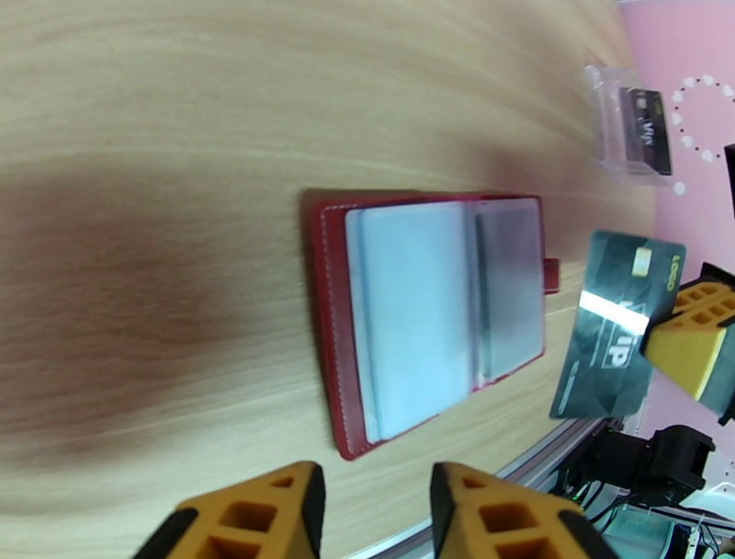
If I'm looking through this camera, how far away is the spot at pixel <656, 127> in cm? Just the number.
28.1
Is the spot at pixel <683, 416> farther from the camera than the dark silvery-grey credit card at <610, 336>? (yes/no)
yes
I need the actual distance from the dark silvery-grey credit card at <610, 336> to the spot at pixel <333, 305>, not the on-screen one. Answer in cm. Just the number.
11.5
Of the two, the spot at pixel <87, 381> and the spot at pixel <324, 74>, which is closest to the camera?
spot at pixel <87, 381>
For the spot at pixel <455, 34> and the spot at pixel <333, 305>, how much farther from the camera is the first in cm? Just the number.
3.6
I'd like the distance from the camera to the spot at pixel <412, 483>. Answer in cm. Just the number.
18.4
